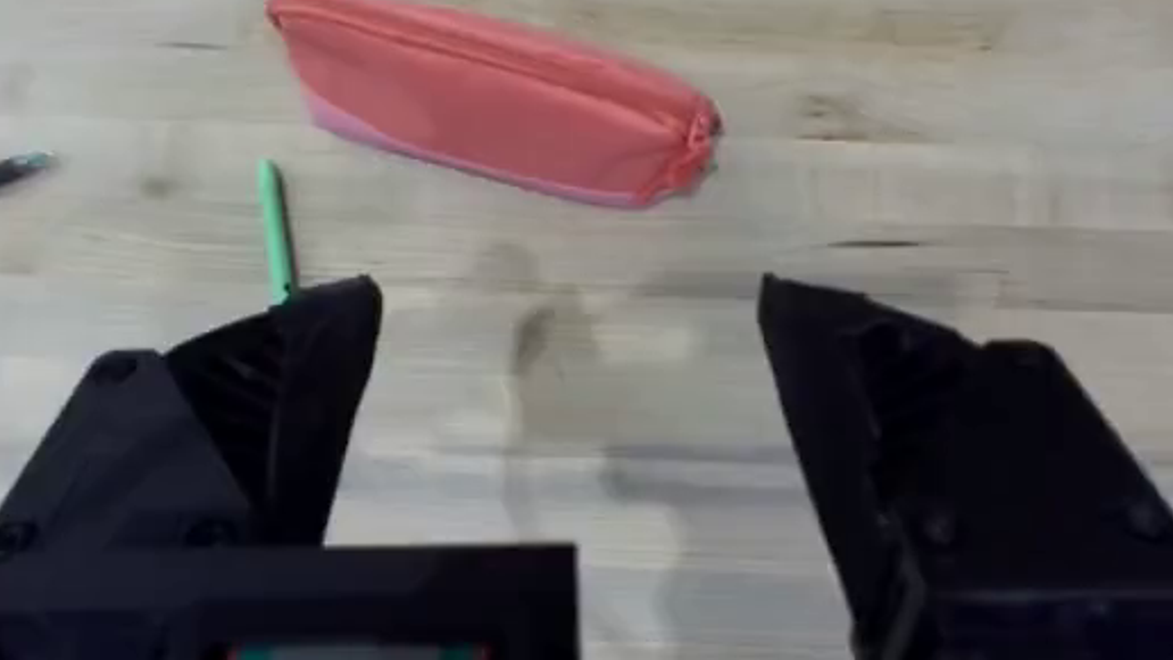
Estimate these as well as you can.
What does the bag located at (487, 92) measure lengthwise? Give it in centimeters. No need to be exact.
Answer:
22 cm.
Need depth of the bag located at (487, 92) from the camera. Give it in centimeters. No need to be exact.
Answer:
39 cm.
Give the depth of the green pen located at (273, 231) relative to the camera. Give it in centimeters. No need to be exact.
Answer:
46 cm.
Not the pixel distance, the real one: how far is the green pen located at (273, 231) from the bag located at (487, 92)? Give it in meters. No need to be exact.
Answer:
0.16 m.
